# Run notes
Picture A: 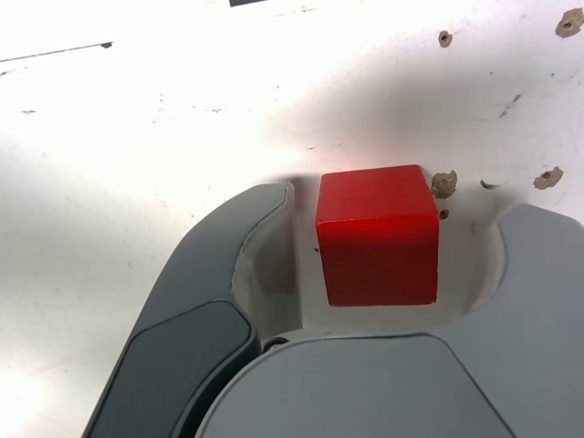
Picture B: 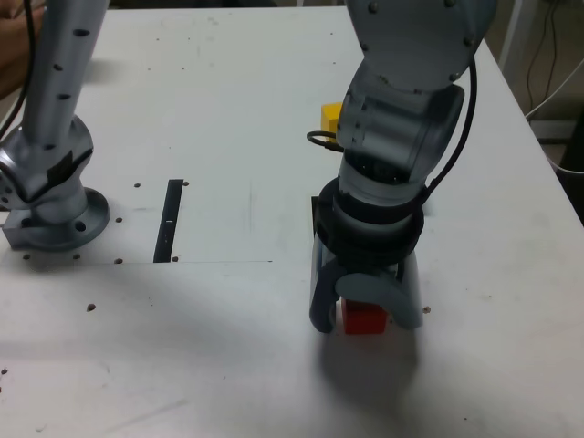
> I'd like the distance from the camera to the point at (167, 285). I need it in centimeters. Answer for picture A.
8.4 cm
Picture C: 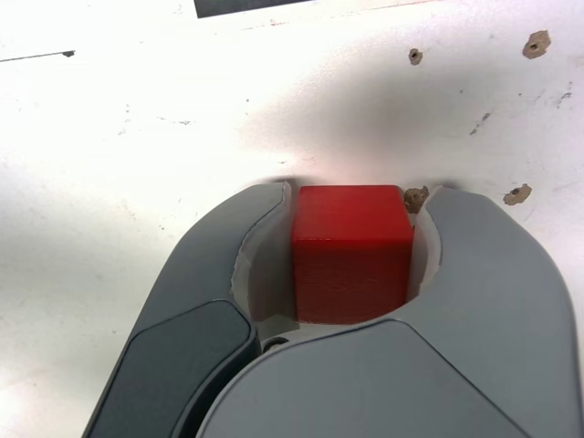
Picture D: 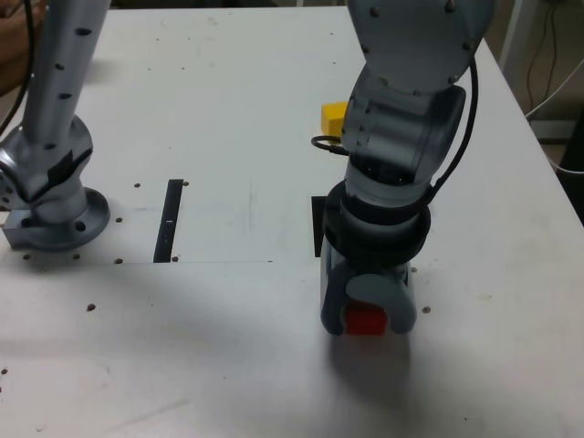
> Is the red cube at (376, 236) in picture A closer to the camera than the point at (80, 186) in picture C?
yes
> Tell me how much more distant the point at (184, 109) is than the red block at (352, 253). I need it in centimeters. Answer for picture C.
2.3 cm
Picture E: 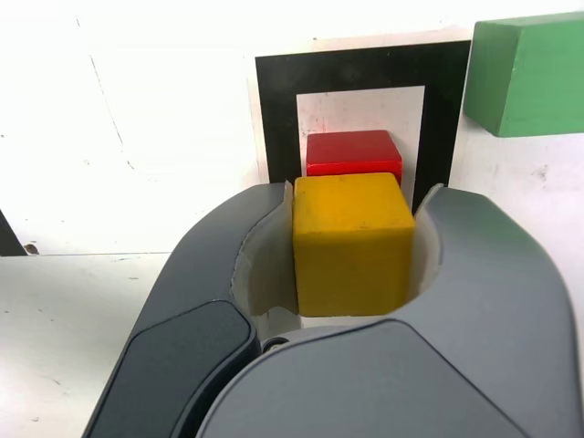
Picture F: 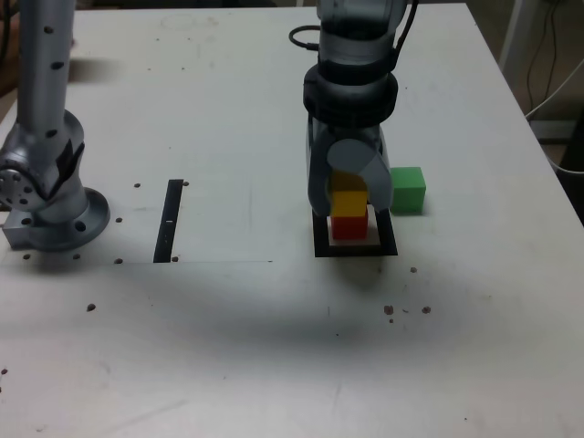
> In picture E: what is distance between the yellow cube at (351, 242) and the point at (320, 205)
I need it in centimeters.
1.9 cm
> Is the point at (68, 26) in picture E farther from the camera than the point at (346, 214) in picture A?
yes
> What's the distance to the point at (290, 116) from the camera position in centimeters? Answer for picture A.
14.3 cm
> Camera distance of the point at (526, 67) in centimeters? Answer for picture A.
12.3 cm
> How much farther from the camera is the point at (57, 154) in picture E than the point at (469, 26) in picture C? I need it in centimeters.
8.2 cm
